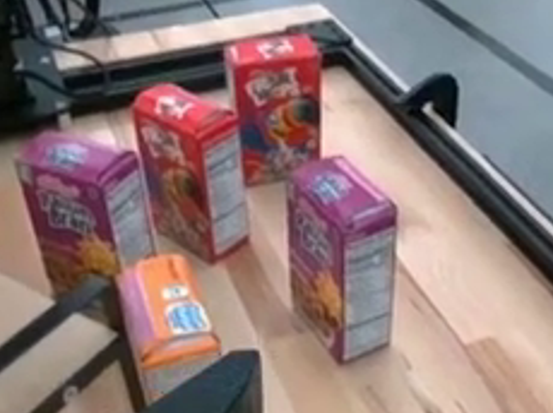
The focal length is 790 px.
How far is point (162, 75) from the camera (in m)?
0.854
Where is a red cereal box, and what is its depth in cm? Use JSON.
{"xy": [183, 126], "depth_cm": 55.6}
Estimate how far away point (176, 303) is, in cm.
40.5
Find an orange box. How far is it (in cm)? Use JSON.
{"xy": [169, 325], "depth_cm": 39.5}
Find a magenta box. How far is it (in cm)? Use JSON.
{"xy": [82, 178], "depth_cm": 50.5}
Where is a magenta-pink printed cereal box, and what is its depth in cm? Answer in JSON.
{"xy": [340, 205], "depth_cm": 48.0}
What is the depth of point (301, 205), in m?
0.505
